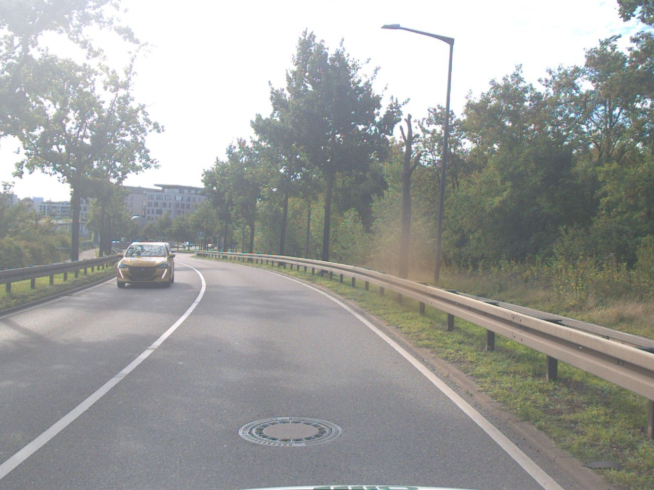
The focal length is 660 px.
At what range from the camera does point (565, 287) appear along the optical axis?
1774 centimetres

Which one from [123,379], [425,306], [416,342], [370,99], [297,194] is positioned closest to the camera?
[123,379]

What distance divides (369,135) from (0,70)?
15.4 meters

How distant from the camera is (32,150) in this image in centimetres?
2569

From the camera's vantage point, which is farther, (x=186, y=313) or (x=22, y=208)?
(x=22, y=208)

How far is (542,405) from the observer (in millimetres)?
6040

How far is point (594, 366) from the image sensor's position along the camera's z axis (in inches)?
210

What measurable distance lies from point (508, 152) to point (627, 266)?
1369 centimetres

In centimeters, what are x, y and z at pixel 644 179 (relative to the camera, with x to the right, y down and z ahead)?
(1278, -253, 2650)

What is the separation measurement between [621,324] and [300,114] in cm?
1648

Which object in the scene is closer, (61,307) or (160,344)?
(160,344)

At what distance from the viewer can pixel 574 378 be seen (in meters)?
7.18

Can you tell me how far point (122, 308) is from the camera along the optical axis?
15.5 meters

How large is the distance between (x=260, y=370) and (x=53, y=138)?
1967 centimetres

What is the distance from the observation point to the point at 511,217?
34.1 m

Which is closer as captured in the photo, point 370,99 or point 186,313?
point 186,313

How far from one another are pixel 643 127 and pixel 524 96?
31.9 ft

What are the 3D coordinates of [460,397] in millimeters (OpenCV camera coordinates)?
(1314, 1438, 6524)

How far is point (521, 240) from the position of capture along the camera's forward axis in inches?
1325

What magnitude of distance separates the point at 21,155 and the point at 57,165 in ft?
4.45

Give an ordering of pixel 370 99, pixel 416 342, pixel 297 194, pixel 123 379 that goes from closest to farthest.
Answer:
pixel 123 379 < pixel 416 342 < pixel 370 99 < pixel 297 194

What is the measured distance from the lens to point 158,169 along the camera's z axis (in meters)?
29.6

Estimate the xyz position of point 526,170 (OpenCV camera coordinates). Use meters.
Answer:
(10.72, -3.84, 35.32)
